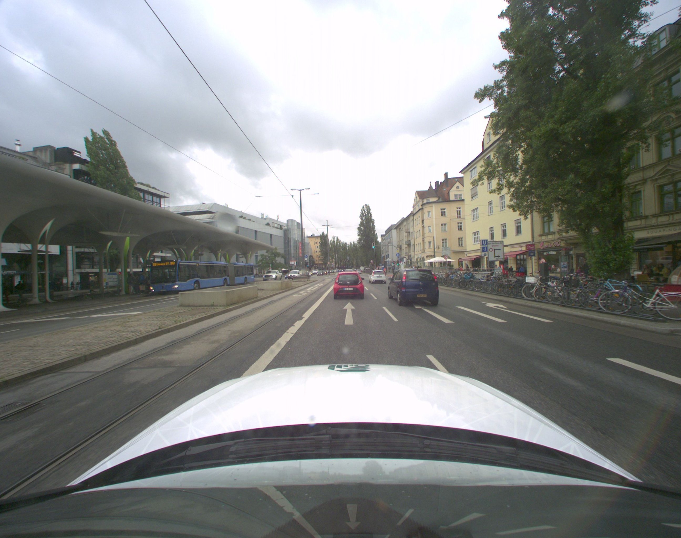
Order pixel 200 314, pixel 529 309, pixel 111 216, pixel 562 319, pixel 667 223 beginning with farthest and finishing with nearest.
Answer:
pixel 111 216, pixel 667 223, pixel 529 309, pixel 200 314, pixel 562 319

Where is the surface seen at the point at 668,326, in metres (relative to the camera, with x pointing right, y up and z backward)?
(7.69, -1.38, -6.06)

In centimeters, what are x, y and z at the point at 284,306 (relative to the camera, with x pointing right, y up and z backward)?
(-262, -166, -1096)

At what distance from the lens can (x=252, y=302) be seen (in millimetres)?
12569

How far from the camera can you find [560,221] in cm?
1334

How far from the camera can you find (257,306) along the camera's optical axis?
36.9ft

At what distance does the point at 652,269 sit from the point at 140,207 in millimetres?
34661

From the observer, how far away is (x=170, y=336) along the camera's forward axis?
6.23 meters

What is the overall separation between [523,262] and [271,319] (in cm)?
3248

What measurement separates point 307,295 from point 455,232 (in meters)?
55.9

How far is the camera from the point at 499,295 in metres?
13.5

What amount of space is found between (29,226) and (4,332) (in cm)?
1598

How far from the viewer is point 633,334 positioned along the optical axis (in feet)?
18.9

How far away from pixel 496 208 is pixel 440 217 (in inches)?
1139

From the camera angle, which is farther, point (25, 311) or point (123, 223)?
point (123, 223)

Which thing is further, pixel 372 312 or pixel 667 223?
pixel 667 223

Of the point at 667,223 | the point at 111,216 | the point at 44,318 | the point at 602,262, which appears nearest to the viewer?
the point at 44,318

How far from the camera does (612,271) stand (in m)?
12.6

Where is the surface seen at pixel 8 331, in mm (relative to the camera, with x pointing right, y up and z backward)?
(-10323, -1942, -7814)

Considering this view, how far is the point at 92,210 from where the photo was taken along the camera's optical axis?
1892cm

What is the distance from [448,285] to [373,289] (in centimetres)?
618

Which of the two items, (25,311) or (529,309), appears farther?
(25,311)

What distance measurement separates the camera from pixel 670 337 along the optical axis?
5.33 metres
